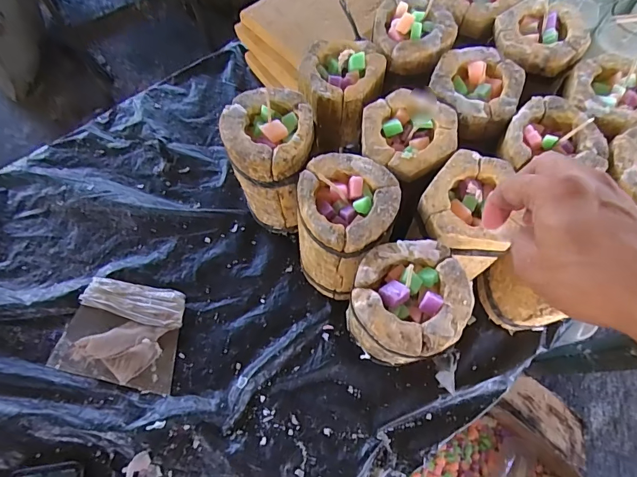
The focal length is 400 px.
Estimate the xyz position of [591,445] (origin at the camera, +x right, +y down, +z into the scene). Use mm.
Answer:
(710, 540, 1050)

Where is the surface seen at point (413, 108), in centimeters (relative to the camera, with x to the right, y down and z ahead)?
(9.3, -12.7, 39.4)

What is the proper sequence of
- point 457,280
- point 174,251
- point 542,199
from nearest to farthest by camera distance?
point 542,199
point 457,280
point 174,251

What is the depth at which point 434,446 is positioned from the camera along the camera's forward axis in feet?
1.333

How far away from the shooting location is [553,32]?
1.391 ft

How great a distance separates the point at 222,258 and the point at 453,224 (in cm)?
27.6

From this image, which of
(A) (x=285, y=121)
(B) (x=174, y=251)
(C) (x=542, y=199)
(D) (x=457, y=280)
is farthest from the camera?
(B) (x=174, y=251)

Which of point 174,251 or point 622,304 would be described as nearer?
point 622,304

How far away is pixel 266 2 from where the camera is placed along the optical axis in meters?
0.558

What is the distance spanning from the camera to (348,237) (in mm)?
336

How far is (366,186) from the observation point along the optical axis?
35.7cm

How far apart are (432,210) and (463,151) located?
6.6 cm

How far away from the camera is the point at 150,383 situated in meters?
0.433

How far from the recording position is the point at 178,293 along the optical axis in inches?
18.34

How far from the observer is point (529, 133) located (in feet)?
1.221

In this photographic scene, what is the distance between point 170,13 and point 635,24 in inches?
62.12

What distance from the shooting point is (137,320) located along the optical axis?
0.449 meters

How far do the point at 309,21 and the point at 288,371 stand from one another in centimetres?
44.0

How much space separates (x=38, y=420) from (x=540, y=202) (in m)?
0.497

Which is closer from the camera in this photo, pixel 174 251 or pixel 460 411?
pixel 460 411

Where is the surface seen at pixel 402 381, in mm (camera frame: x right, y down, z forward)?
(91, 155, 437)

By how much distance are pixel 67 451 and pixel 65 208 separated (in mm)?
281

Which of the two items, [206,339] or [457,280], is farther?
[206,339]
